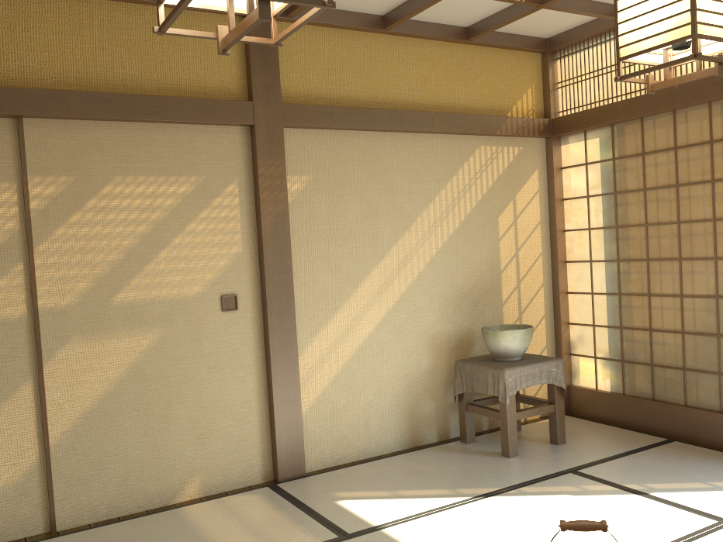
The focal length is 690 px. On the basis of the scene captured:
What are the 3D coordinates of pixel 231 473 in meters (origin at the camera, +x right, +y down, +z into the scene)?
(-0.80, 1.24, 4.21)

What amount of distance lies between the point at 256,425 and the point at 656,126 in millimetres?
3359

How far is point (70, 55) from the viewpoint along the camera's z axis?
148 inches

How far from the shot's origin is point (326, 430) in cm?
454

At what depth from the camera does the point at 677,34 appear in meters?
1.62

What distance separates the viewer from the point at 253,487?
13.9 ft

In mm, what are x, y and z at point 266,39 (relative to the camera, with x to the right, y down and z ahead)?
(-176, -429, 1281)

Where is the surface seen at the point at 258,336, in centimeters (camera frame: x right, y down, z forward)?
(-64, 41, 430)

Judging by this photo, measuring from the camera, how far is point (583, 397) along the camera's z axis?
213 inches

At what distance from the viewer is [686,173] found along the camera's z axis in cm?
458

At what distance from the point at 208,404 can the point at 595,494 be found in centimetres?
228

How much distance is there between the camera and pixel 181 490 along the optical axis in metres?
4.06

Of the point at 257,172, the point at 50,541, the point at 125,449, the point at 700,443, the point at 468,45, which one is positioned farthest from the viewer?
the point at 468,45

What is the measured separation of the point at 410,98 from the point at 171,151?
1.76 metres

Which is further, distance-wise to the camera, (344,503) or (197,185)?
(197,185)

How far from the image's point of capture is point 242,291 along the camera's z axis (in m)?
4.25

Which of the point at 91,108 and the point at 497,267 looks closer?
the point at 91,108

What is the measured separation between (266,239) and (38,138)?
1.37 meters

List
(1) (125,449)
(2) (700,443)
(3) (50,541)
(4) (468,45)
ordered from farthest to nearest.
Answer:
(4) (468,45) → (2) (700,443) → (1) (125,449) → (3) (50,541)

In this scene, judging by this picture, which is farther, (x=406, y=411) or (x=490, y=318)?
(x=490, y=318)

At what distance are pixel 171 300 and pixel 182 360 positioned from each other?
360 millimetres

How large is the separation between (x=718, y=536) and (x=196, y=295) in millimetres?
3000

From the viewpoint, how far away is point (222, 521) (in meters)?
3.69
